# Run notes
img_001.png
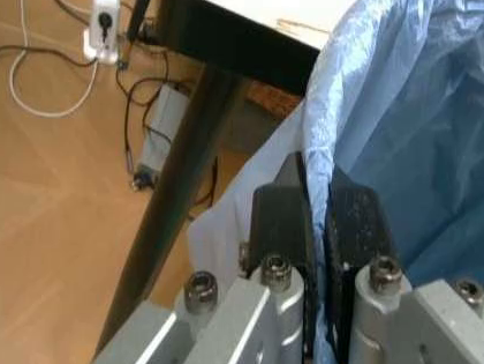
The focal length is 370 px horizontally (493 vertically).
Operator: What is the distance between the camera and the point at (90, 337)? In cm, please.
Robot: 86.0 centimeters.
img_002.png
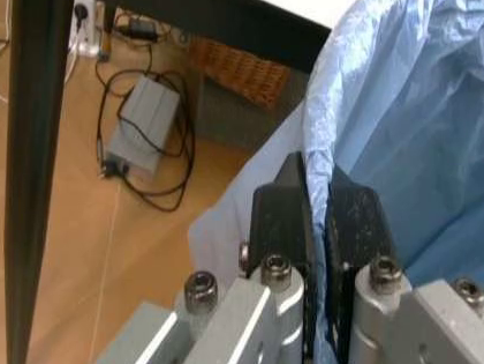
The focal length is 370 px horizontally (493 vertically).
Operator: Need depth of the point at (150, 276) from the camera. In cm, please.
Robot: 97.5 centimeters.
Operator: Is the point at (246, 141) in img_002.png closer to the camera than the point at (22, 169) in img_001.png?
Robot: No.
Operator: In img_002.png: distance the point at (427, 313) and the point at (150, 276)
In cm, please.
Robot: 95.6 centimeters.
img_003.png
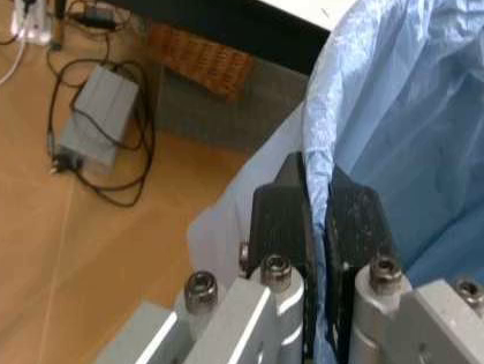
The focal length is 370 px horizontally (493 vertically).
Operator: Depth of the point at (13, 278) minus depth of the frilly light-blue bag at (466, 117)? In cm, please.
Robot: 68.3 centimeters.
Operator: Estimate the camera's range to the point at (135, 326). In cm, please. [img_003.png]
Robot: 8.2 centimeters.
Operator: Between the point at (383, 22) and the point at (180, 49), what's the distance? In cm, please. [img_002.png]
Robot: 131.9 centimeters.
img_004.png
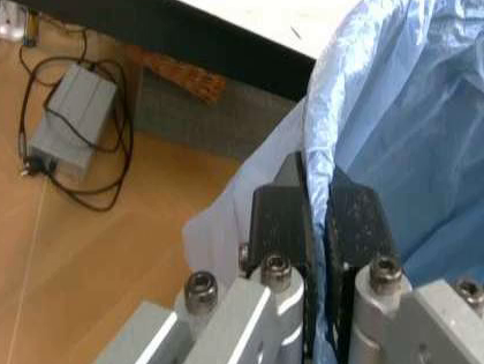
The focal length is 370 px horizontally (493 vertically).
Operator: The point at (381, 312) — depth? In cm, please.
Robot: 8.1 centimeters.
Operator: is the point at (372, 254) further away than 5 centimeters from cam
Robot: Yes.
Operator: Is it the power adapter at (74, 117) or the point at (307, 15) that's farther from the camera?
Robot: The power adapter at (74, 117).
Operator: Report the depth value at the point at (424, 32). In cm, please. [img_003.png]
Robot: 15.4 centimeters.
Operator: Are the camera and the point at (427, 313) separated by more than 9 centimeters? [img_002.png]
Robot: No.
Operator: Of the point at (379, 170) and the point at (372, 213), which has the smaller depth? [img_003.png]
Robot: The point at (372, 213).
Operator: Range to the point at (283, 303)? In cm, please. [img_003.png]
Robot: 8.6 centimeters.
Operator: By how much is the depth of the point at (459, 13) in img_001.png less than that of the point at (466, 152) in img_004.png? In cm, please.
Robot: 4.0 centimeters.
